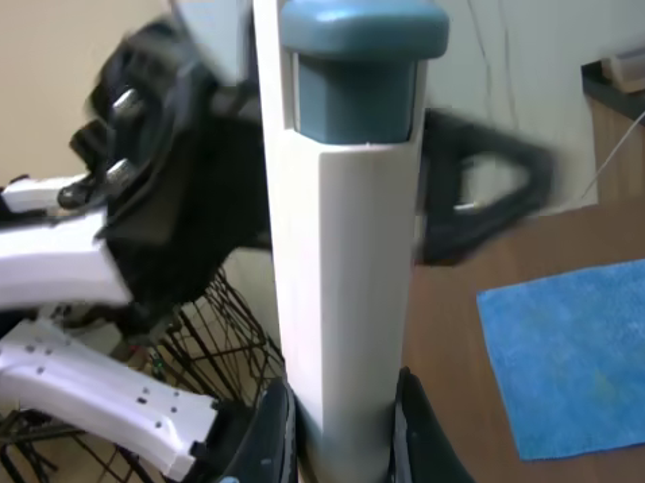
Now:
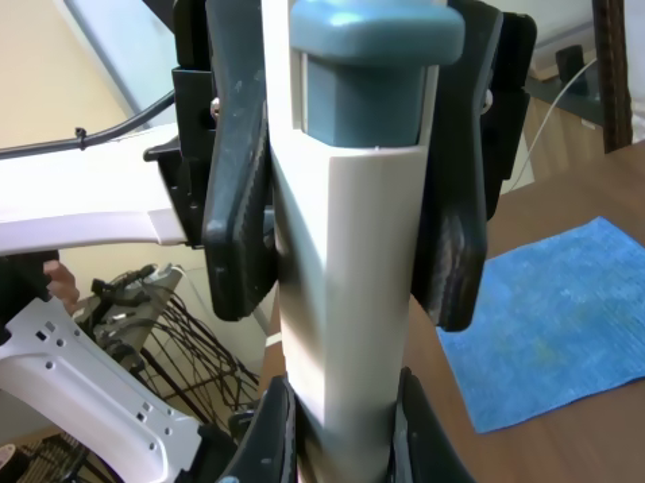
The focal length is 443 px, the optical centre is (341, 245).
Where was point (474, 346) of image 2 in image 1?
[525, 365]
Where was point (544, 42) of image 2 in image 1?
[636, 52]
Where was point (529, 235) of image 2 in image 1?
[597, 257]
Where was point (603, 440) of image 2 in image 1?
out of view
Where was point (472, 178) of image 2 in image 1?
moved
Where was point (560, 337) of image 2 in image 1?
[623, 373]
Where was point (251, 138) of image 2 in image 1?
moved
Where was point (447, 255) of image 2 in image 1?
moved
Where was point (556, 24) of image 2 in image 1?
out of view
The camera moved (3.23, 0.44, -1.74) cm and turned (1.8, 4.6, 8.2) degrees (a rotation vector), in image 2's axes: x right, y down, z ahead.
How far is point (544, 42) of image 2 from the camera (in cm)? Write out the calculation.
Same point in image 1: (636, 52)
Lens distortion: small
Without the rotation = (636, 52) rotated by (-1.8, -4.6, -8.2) degrees = (557, 41)
Parallax in x = 557 - 544 = 13 px
Pixels from centre = 557 - 341 = 216 px
Depth = (focal length × move right - pixels from centre × move ahead) / parallax = (443 × 3.23 - 216 × (-1.74)) / 13 = (1430.89 - (-375.84)) / 13 = 1806.73 / 13 = 139.0 cm
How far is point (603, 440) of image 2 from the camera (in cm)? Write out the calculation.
Same point in image 1: out of view, so can't triangulate
Estimated depth ≈ 43.2 cm
